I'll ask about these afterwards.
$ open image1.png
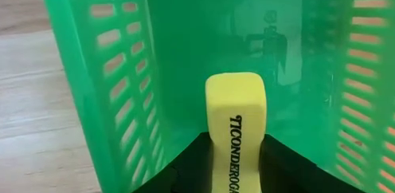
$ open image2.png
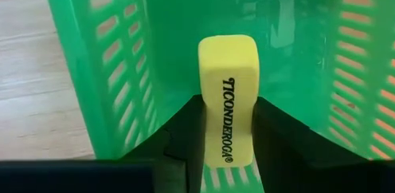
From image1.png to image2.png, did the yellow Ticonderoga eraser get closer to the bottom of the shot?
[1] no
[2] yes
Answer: 1
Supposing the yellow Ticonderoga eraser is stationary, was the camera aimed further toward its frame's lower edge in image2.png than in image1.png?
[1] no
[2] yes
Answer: 2
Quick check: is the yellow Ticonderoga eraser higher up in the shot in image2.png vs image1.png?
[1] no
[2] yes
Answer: 2
